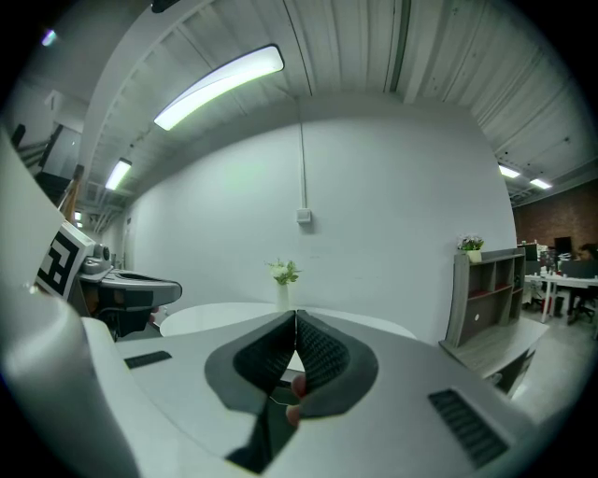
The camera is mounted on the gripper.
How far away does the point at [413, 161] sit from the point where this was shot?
29.1 inches.
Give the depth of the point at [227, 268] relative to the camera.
I'd estimate 40.2 inches.
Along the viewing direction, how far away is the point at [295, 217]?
Approximately 36.1 inches.
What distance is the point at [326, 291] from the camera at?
Estimated at 32.6 inches.
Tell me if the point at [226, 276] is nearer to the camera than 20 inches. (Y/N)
N
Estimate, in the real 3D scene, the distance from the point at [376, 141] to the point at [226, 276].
Roughly 59.5 inches.
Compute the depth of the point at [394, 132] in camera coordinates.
The camera is 30.7 inches from the point at [394, 132].
